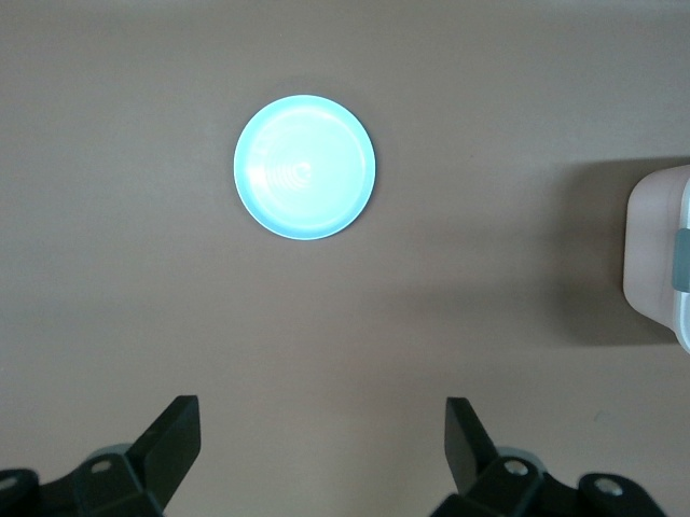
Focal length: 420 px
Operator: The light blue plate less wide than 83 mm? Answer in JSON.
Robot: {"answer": false}
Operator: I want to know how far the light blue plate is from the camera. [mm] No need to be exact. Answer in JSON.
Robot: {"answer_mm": 558}
